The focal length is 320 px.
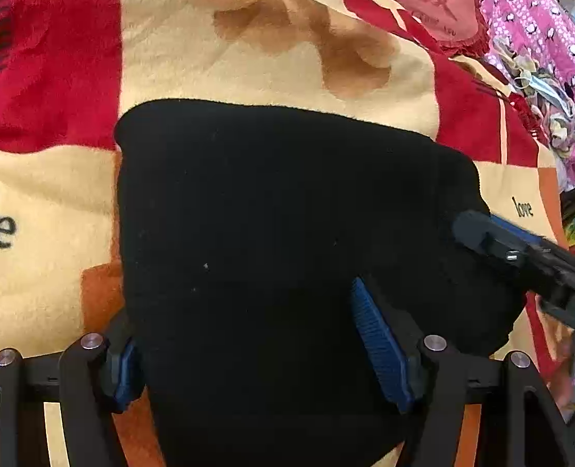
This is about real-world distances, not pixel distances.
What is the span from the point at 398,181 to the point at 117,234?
0.133m

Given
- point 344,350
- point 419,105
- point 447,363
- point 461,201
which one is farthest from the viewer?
point 419,105

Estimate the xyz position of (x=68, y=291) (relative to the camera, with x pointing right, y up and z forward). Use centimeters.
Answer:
(-9.2, -2.7, 11.0)

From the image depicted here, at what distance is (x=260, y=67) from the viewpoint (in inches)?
6.85

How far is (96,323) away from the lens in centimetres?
10.8

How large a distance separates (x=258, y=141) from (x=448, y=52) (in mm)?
818

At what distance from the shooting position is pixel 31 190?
0.116 m

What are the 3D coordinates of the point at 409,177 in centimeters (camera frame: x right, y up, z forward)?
(6.0, 2.6, 14.5)

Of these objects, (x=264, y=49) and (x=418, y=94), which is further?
(x=418, y=94)

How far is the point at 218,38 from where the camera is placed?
0.533ft

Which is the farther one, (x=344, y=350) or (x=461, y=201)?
(x=461, y=201)

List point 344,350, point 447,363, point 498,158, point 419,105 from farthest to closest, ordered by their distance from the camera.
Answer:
point 498,158
point 419,105
point 344,350
point 447,363

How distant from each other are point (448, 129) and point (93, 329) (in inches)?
11.45

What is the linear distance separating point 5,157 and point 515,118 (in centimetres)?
49.4

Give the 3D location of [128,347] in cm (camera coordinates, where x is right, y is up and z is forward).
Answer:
(-4.1, -3.1, 7.3)

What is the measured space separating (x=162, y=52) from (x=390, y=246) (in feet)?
0.535

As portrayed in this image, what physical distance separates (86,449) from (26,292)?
9.7 centimetres

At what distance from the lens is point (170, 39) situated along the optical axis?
0.152m

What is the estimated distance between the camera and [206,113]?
10.5 cm

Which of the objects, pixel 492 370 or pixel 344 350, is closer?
pixel 492 370

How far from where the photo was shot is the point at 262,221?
104 mm

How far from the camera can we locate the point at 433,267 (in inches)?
5.85

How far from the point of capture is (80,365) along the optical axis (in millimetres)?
60
